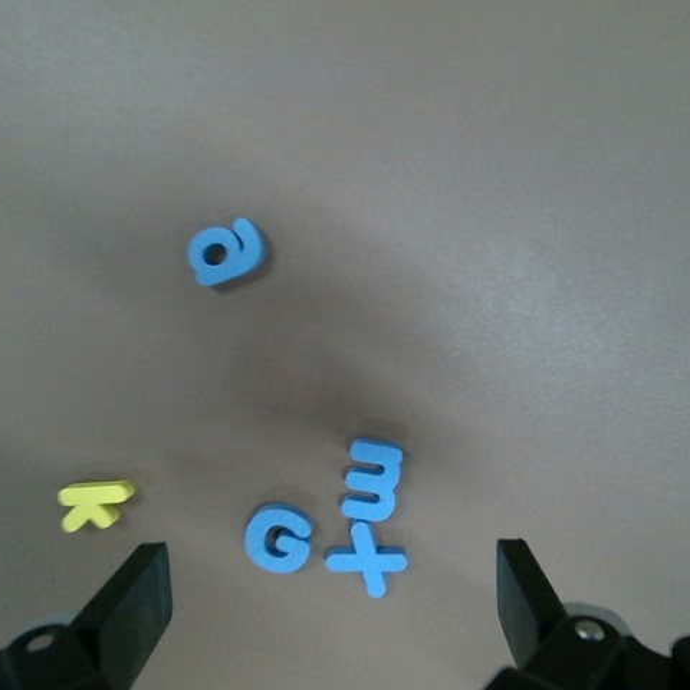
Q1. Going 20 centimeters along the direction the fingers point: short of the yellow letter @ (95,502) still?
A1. No.

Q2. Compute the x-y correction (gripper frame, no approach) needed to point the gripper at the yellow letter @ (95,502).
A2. It's 11.9 centimeters left and 2.5 centimeters down in the gripper's frame.

